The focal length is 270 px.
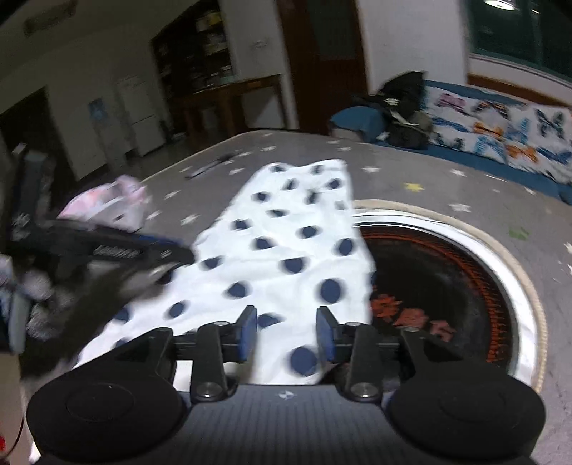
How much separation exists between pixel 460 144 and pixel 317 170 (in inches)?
51.94

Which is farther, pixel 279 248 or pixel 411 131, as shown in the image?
pixel 411 131

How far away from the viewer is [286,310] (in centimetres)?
20.3

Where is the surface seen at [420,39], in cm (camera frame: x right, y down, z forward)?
(91.9, -143.6, 123.4)

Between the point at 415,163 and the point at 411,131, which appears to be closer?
the point at 415,163

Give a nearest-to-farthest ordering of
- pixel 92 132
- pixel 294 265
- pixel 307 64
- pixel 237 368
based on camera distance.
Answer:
pixel 237 368, pixel 294 265, pixel 307 64, pixel 92 132

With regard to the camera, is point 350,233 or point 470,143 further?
point 470,143

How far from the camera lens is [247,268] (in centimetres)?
24.8

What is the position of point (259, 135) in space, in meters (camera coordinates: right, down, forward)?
(-0.072, -0.291, 0.648)

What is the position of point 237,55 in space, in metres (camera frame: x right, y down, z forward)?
(-0.540, -2.126, 2.356)

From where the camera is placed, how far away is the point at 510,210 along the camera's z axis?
26.2cm

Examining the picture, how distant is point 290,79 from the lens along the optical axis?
2179 mm

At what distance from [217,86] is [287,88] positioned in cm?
68.6

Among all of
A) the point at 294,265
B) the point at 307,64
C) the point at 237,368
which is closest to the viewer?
the point at 237,368

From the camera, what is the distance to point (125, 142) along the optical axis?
3.57 m

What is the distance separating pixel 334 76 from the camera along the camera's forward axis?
197.5 cm

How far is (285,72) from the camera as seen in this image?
2.18m

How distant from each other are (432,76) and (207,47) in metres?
2.75

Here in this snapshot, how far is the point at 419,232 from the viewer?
10.35 inches

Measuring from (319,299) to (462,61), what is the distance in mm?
1962

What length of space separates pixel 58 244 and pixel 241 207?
221mm

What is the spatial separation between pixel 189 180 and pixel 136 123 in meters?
3.98

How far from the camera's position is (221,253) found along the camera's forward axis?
10.45 inches
